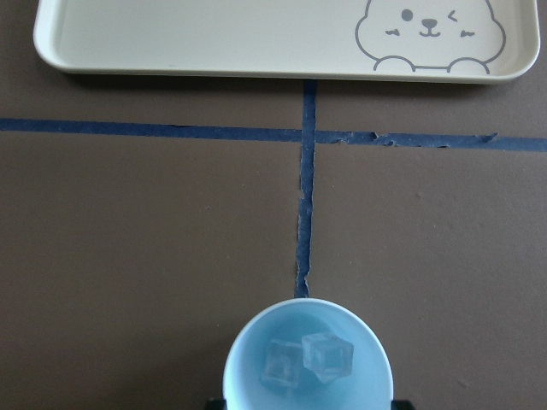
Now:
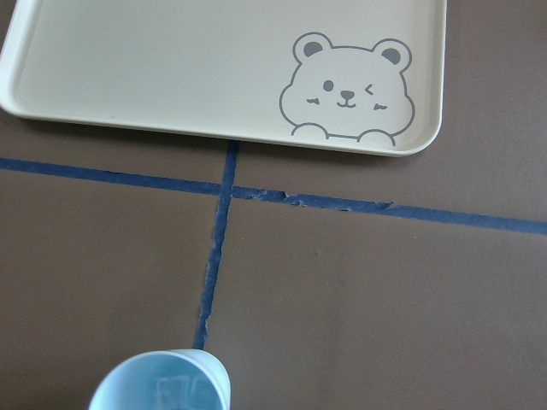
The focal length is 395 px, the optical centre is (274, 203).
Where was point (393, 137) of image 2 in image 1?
[486, 64]
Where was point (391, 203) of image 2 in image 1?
[493, 136]
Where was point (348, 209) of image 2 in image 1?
[446, 145]
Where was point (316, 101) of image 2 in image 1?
[396, 32]
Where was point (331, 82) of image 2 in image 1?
[409, 11]
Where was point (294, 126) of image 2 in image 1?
[375, 61]
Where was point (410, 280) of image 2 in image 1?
[525, 216]
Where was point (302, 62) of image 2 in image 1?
out of view
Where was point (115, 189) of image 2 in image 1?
[184, 143]
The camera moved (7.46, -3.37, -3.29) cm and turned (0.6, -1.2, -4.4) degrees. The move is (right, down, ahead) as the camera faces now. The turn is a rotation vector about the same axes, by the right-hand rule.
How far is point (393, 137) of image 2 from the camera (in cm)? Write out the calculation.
In image 1: (486, 64)
Lens distortion: small
Corrected for the turn = (486, 64) rotated by (-0.6, 1.2, 4.4) degrees = (506, 84)
Disparity in x = 506 − 393 = 113 px
Pixels from centre = 506 − 274 = 232 px
Depth = (focal length × move right − pixels from centre × move ahead) / disparity = (395 × 7.46 − 232 × (-3.29)) / 113 = (2946.7 − (-763.28)) / 113 = 3709.98 / 113 = 32.8 cm
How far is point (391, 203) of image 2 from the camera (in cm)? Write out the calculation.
In image 1: (493, 136)
Lens distortion: small
Corrected for the turn = (493, 136) rotated by (-0.6, 1.2, 4.4) degrees = (508, 157)
Disparity in x = 508 − 391 = 117 px
Pixels from centre = 508 − 274 = 234 px
Depth = (focal length × move right − pixels from centre × move ahead) / disparity = (395 × 7.46 − 234 × (-3.29)) / 117 = (2946.7 − (-769.86)) / 117 = 3716.56 / 117 = 31.8 cm
